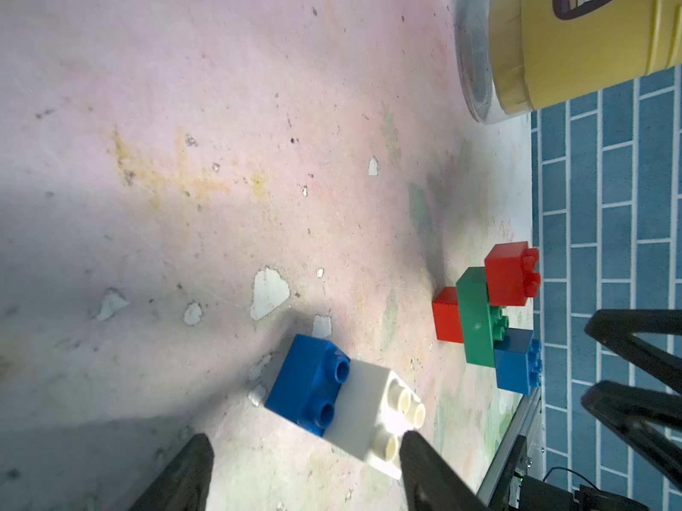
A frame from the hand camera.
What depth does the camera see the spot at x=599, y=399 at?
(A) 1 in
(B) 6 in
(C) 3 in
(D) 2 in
(B) 6 in
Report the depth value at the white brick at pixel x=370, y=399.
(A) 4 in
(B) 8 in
(A) 4 in
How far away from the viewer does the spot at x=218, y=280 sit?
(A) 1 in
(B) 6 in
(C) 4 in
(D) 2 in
(C) 4 in
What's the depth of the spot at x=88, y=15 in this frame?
3 in
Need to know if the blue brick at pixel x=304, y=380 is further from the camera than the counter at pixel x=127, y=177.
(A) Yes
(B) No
(A) Yes
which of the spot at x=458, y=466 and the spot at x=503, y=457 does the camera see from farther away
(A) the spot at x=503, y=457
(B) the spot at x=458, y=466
(A) the spot at x=503, y=457
